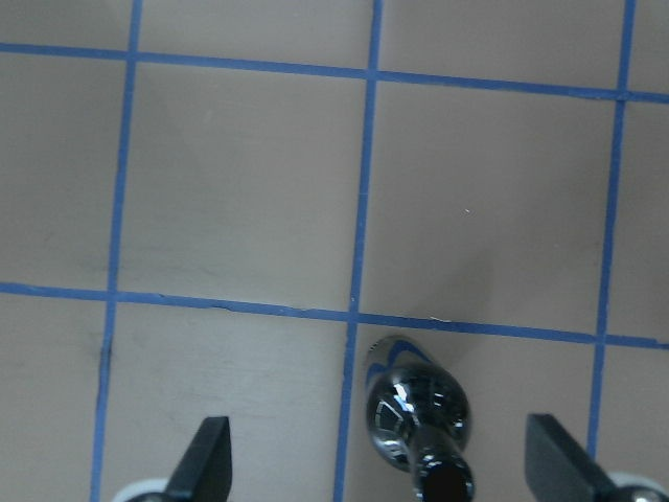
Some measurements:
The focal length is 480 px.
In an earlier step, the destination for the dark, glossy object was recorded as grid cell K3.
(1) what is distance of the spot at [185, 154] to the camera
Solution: 48.3 centimeters.
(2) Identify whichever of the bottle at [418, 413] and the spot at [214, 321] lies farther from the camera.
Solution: The spot at [214, 321].
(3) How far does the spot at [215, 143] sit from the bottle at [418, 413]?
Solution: 32.4 centimeters.
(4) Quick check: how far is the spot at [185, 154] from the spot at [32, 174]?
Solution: 15.6 centimeters.
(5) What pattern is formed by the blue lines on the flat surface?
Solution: A rectangular grid
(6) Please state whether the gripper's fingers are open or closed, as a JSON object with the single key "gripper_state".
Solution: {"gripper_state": "open"}
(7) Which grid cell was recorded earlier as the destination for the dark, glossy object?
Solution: Grid cell K3
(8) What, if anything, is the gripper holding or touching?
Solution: The gripper does not appear to be holding or touching anything.
